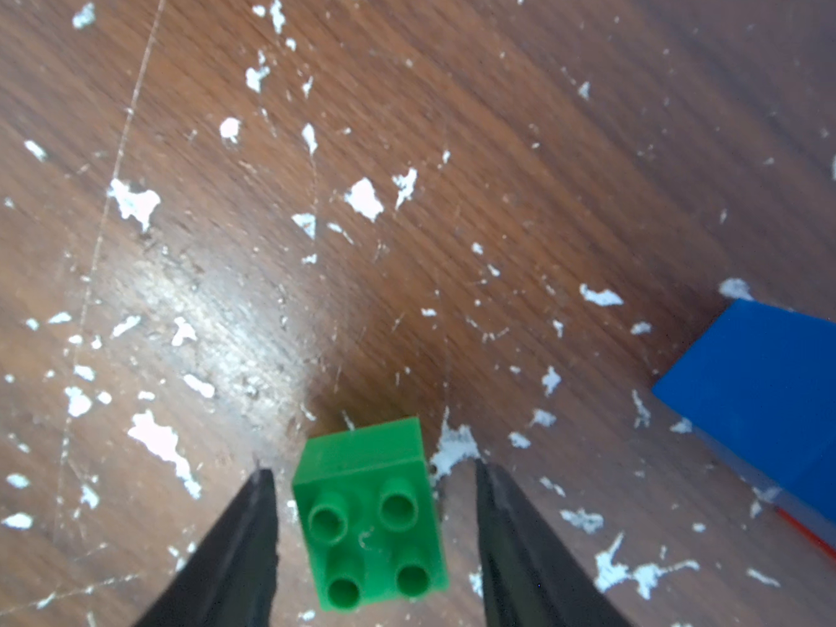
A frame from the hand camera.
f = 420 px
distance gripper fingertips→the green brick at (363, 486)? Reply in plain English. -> The gap from the gripper tips to the green brick at (363, 486) is around 8 millimeters.
